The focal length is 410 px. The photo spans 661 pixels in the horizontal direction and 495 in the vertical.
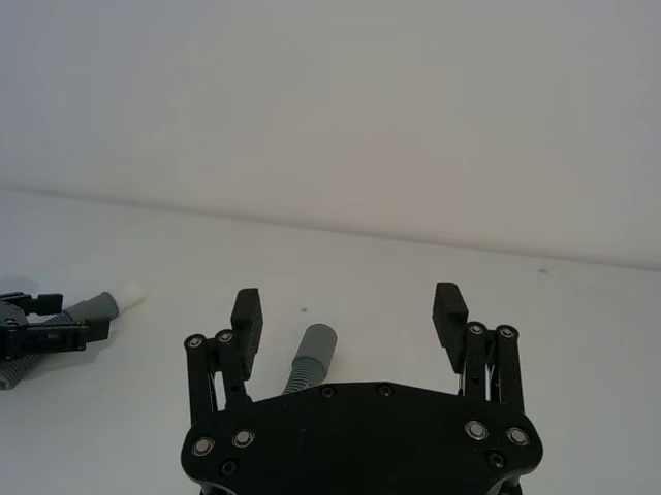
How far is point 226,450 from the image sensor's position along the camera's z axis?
0.330ft

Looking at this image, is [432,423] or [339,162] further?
[339,162]

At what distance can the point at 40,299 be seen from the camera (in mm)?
332

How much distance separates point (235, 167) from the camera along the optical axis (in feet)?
1.61

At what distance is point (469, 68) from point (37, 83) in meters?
0.49

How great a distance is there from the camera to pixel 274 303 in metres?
0.39

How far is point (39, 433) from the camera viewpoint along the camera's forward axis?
275 millimetres

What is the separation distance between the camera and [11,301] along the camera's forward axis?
0.31 meters

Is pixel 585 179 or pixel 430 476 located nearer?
pixel 430 476

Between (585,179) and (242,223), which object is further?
(242,223)

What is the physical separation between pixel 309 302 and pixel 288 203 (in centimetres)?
16.0

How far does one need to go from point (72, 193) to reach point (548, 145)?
0.61m

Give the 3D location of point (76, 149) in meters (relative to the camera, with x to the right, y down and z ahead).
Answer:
(-0.338, -0.130, 0.531)

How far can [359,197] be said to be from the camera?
475 millimetres

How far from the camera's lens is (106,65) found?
0.45 meters

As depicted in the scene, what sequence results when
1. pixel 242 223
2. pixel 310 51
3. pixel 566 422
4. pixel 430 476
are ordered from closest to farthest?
pixel 430 476
pixel 566 422
pixel 310 51
pixel 242 223

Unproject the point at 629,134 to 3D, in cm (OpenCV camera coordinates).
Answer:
(27.4, -10.4, 37.0)

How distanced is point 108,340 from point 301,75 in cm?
30.6

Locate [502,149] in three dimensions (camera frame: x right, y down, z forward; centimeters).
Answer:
(17.0, -9.8, 40.4)

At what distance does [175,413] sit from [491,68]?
388 mm

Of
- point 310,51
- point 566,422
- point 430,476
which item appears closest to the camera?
point 430,476

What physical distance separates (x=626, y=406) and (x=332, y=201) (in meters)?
0.34

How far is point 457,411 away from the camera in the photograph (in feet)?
0.36
